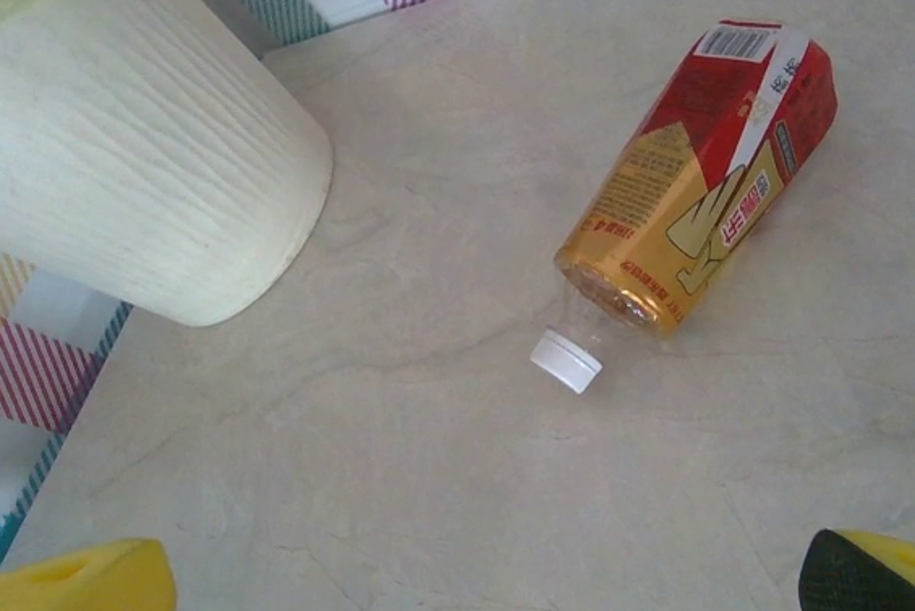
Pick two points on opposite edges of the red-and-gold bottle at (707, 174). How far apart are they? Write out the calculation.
Real size: about 6.8 cm
Edge pixels: (640, 127), (763, 214)
Size in the image = sqrt((763 - 640)^2 + (214 - 127)^2) = 151 px
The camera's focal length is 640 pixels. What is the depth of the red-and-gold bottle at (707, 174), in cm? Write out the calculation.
Distance from the camera = focal length * real size / size in the image = 640 * 6.8 / 151 = 28.8 cm
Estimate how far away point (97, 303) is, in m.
0.676
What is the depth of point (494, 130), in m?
0.449
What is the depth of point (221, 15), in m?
0.701
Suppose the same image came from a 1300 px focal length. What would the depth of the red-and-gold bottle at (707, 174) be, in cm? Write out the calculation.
Distance from the camera = focal length * real size / size in the image = 1300 * 6.8 / 151 = 58.5 cm
